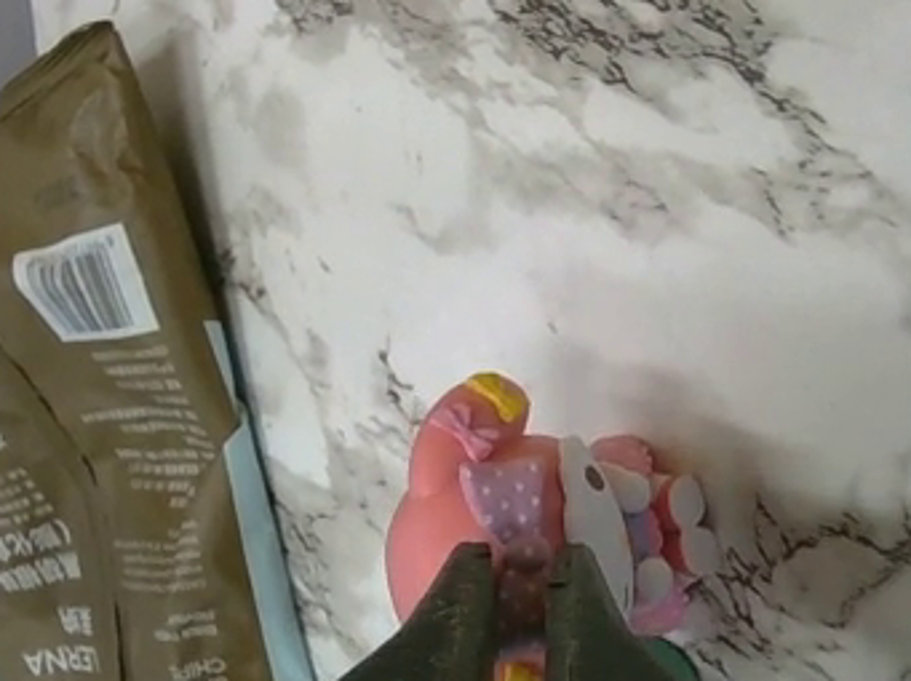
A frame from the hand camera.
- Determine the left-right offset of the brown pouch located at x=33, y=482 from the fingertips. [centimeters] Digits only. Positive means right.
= -18.8
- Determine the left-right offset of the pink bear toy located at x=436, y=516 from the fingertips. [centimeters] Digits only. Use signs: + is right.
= -1.4
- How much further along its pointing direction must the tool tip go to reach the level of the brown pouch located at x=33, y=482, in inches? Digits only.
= 5.9
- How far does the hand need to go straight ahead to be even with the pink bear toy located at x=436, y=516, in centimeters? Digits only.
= 1.3
